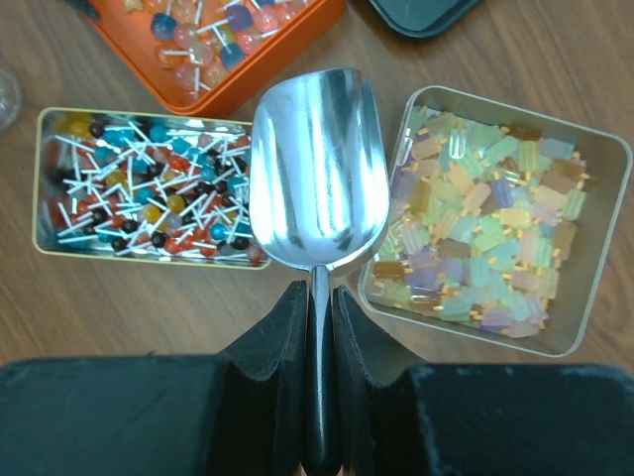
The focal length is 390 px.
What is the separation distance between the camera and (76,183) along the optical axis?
328mm

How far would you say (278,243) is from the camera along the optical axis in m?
0.150

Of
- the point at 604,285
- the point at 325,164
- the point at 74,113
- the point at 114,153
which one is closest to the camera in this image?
the point at 325,164

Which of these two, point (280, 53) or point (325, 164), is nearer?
point (325, 164)

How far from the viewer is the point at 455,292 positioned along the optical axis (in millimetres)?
353

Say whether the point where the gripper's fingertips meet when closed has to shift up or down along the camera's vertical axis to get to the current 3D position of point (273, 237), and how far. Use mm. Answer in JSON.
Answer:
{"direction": "up", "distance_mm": 20}

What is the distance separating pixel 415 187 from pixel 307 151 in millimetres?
215

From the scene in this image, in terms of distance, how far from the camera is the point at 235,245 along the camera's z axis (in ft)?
1.126

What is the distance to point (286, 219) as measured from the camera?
15.0cm

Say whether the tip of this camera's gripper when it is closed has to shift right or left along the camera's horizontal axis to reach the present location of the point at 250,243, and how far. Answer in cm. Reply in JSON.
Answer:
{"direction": "left", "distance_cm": 6.5}

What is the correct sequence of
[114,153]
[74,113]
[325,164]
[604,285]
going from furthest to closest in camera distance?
[604,285] → [114,153] → [74,113] → [325,164]

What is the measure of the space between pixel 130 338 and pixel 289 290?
286 millimetres

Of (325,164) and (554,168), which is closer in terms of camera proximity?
(325,164)

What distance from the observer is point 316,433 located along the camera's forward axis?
0.094 meters

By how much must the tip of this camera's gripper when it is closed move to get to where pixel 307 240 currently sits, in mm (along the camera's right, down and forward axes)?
(-5, -19, -2)

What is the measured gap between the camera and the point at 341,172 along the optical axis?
151 mm

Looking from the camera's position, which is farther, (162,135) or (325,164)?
(162,135)

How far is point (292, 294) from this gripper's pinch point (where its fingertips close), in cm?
1.8

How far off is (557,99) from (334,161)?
1.026 ft

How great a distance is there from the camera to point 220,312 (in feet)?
1.187

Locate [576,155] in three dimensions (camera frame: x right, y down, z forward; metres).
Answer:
(0.228, -0.081, 0.350)

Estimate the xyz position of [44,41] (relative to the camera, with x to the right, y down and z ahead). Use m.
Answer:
(-0.251, -0.181, 0.344)

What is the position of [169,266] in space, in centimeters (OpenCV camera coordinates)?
(-14.3, 2.0, 35.8)

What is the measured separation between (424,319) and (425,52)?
9.52 inches

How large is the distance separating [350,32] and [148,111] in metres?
0.197

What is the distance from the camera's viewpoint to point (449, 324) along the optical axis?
13.57 inches

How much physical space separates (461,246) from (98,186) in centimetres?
32.5
